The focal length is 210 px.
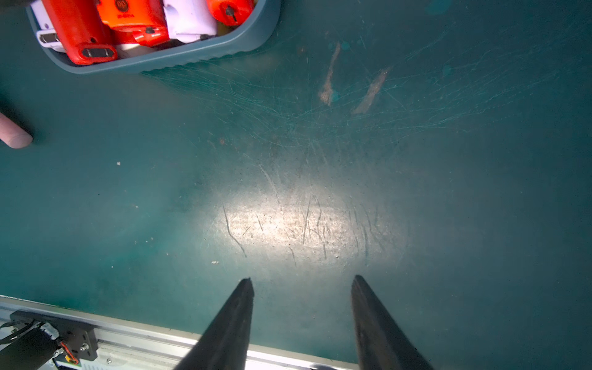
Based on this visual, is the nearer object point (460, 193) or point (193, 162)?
point (460, 193)

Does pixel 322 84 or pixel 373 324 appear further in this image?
pixel 322 84

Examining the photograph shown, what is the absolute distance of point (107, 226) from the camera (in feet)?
1.070

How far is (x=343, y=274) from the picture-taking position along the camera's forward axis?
0.871ft

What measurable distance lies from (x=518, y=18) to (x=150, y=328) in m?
0.606

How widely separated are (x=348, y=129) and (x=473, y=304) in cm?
24.0

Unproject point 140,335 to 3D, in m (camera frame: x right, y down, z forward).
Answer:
(-0.270, 0.257, 0.362)

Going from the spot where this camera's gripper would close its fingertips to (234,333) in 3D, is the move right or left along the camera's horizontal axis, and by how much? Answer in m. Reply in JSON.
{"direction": "left", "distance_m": 0.026}

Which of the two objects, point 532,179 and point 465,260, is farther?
point 465,260

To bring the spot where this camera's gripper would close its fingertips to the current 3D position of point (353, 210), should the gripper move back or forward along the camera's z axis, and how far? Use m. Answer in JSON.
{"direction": "forward", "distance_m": 0.151}

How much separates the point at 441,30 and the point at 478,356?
34.9 centimetres

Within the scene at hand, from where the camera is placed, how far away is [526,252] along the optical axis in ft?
0.720

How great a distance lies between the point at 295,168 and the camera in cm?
24.9

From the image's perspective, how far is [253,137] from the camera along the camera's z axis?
0.822ft

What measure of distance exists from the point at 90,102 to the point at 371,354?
40.6 centimetres

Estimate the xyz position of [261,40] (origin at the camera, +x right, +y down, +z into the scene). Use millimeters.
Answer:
(-32, -127, 204)

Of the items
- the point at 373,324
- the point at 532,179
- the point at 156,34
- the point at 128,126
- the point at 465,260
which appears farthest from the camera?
the point at 128,126

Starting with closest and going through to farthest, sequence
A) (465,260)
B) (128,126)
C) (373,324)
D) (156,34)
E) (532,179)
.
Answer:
(373,324) → (156,34) → (532,179) → (465,260) → (128,126)

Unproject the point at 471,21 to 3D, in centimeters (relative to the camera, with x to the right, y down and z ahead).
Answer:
(16.2, -13.4, 18.9)

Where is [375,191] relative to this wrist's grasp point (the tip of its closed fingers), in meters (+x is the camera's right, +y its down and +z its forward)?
(0.087, -0.037, 0.142)

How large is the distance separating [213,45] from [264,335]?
0.351 meters

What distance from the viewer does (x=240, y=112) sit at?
247 mm

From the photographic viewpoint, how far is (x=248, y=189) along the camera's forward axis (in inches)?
10.49

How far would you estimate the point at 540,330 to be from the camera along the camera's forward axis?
9.18 inches

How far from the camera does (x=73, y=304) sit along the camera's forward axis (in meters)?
0.383

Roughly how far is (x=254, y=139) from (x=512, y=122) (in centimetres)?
26.3

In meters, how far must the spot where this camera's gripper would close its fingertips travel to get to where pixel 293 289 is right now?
0.210
